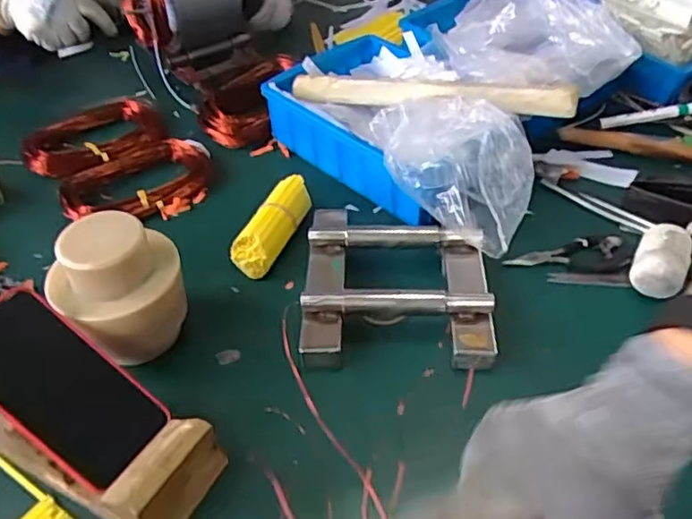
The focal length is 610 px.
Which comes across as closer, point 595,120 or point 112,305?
point 112,305

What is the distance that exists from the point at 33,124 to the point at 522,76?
675 mm

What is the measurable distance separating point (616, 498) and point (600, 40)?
24.39 inches

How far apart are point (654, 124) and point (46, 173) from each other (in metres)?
0.77

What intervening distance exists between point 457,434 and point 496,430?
22.0 cm

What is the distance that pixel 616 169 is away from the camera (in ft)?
2.39

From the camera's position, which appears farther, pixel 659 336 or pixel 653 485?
pixel 659 336

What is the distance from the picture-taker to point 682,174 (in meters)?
0.72

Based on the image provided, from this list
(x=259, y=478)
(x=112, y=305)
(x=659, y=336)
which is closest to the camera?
(x=659, y=336)

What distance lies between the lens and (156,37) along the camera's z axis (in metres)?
0.84

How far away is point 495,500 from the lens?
0.27 meters

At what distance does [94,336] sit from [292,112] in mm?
349

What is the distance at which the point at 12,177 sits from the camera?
2.450ft

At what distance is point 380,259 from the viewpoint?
2.081ft

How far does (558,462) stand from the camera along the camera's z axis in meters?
0.27

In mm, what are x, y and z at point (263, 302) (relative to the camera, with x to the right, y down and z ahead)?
(-82, 42, 609)

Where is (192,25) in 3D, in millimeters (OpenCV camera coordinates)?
(-215, -327, 853)

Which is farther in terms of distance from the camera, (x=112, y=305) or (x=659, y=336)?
(x=112, y=305)

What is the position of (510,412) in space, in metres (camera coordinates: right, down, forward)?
(0.083, 0.077, 0.308)

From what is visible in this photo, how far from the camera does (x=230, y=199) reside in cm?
72.6

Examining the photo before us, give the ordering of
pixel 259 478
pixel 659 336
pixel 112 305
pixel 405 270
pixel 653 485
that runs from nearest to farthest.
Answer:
pixel 653 485 → pixel 659 336 → pixel 259 478 → pixel 112 305 → pixel 405 270

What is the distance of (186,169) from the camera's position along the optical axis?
0.73 meters

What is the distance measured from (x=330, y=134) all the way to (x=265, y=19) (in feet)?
1.18
